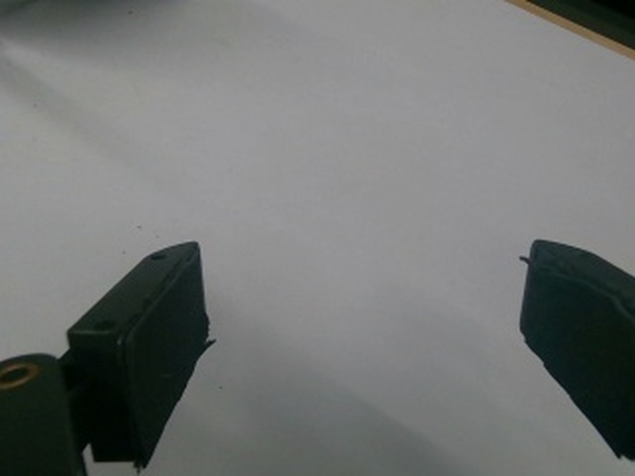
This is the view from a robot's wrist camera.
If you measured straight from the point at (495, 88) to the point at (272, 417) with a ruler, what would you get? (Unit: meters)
0.241 m
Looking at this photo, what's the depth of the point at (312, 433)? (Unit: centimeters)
11.5 cm
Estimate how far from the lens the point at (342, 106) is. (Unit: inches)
8.4 in
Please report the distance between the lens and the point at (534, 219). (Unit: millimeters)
195 mm
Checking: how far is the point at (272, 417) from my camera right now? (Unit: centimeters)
11.6 cm
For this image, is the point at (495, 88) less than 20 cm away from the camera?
no
